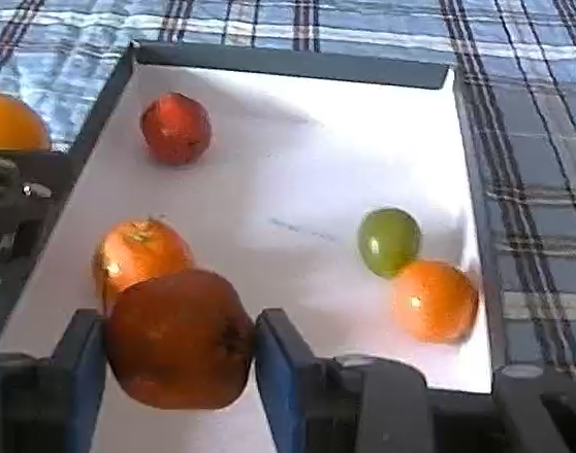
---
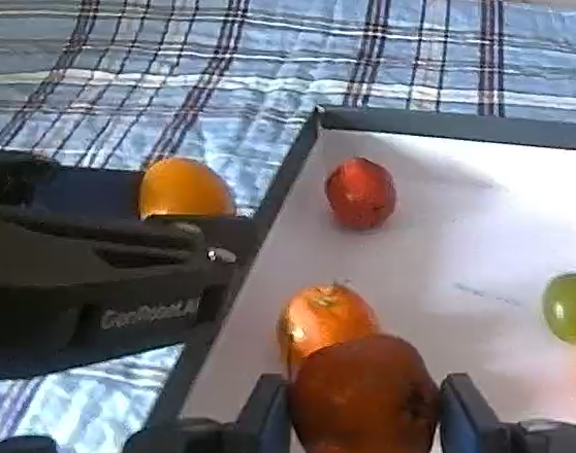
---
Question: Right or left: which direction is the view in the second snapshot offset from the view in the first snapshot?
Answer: left

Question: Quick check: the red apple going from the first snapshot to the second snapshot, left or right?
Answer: right

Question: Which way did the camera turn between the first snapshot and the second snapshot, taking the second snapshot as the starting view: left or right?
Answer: right

